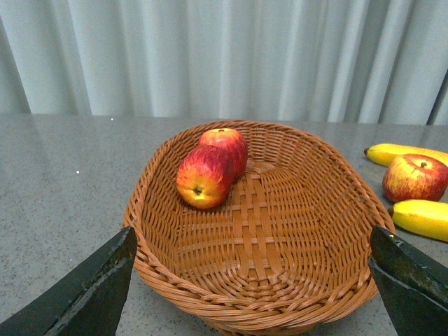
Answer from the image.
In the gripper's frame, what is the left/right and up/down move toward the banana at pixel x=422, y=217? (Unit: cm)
21.7 right, 13.2 down

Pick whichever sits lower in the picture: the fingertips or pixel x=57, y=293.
pixel x=57, y=293

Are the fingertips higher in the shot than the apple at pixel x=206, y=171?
no

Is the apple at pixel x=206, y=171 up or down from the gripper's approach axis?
down

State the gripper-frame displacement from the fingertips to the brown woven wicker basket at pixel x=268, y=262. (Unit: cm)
3.5 right, 14.4 down, 11.4 forward

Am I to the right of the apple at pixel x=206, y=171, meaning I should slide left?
yes

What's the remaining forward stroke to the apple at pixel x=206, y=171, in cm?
18.9

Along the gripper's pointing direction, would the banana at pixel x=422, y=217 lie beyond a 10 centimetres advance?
yes

